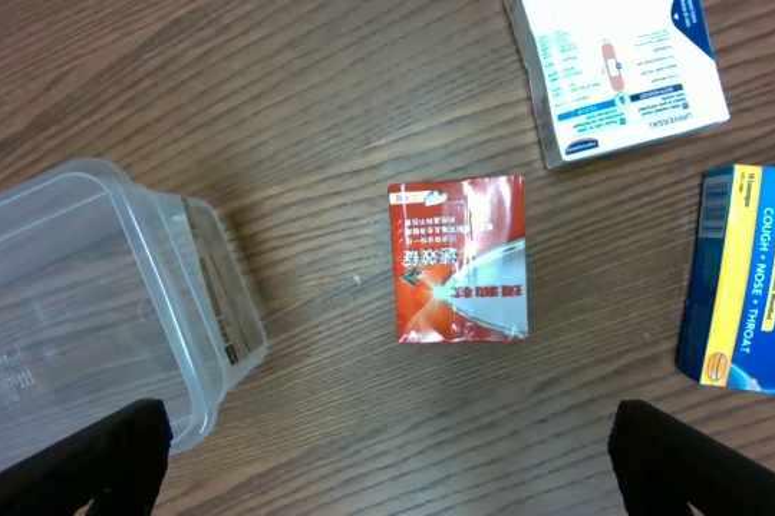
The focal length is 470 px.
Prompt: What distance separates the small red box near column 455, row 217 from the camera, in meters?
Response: 0.243m.

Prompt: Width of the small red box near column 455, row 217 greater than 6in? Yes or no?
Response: No.

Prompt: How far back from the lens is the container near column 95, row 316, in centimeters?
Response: 31.0cm.

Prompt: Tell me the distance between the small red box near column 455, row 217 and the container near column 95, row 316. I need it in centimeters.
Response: 24.8cm.

